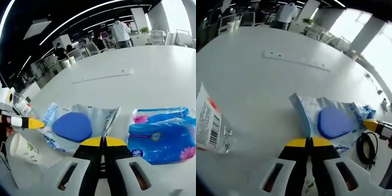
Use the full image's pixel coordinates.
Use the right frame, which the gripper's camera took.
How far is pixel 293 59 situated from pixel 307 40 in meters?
0.439

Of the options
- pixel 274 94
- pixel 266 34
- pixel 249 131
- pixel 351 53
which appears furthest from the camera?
pixel 351 53

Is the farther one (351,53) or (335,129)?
(351,53)

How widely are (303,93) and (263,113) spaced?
11.2 centimetres

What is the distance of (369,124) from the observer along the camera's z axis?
0.157 meters

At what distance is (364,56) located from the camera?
5.505ft

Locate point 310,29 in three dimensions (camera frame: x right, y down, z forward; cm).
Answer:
(45.8, -230.3, 218.2)

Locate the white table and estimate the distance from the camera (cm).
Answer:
(261,81), 19.9 cm

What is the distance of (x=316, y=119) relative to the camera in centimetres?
14.9

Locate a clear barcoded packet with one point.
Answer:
(207, 126)

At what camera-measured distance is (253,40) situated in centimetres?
33.2

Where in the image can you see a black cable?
[366, 147]

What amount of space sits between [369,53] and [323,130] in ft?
9.123

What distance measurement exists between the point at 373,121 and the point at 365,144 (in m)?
0.094

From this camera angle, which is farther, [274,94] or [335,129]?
[274,94]

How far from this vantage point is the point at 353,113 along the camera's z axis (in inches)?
7.31

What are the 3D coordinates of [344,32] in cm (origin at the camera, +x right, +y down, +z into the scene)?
(184.1, -268.4, 226.5)

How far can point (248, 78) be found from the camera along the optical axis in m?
0.192

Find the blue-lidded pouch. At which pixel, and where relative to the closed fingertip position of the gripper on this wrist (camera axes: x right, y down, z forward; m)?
[332,122], offset (0.058, -0.007, 0.028)

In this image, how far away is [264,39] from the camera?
0.363 metres

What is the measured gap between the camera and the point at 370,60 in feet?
4.924
